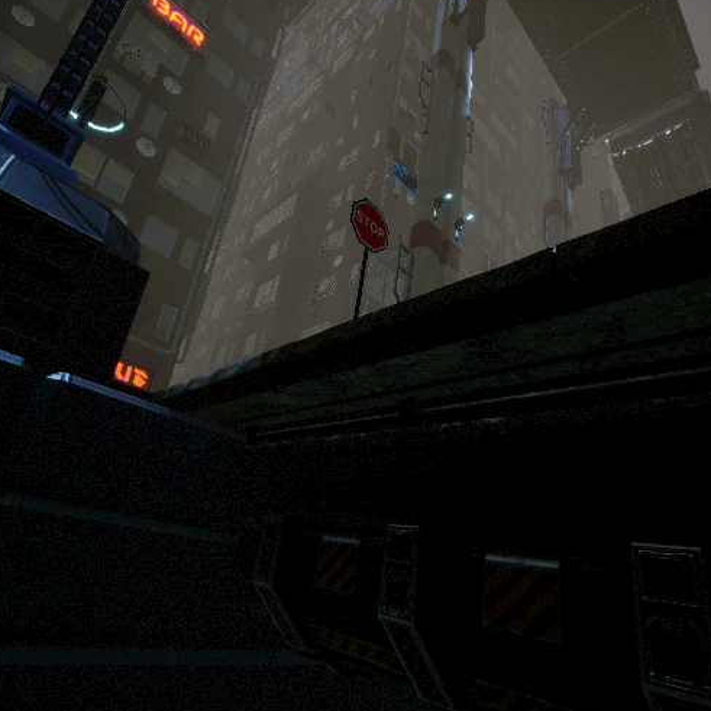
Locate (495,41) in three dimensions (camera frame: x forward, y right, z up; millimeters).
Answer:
(45010, 12748, 29038)

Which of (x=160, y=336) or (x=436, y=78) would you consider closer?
(x=160, y=336)

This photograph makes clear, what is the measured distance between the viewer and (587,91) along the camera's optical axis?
2826 cm

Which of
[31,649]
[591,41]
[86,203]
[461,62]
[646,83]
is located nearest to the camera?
[31,649]

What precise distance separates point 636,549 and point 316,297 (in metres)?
22.9

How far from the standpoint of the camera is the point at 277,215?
28338 millimetres

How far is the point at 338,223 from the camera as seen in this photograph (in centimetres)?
2547

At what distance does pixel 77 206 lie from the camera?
456 centimetres

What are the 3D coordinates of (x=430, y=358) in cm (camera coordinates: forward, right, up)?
(275, 43, -2)

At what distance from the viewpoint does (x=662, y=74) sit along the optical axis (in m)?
27.1

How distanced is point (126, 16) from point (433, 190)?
39.5 ft

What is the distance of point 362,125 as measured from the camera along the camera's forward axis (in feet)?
91.9

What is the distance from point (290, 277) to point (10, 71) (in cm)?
1356

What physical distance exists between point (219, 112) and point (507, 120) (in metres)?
32.0

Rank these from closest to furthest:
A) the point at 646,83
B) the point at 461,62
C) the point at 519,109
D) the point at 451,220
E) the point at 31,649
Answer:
the point at 31,649, the point at 451,220, the point at 461,62, the point at 646,83, the point at 519,109

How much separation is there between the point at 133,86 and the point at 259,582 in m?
17.4

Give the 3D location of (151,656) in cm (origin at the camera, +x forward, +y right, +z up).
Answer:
(348, -162, -238)

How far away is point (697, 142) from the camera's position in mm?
29482

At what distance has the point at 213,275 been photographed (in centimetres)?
3661

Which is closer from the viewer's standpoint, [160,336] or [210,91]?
[160,336]

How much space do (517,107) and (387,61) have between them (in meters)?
22.0

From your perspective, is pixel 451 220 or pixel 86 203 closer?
pixel 86 203

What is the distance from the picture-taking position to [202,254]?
56.6 feet
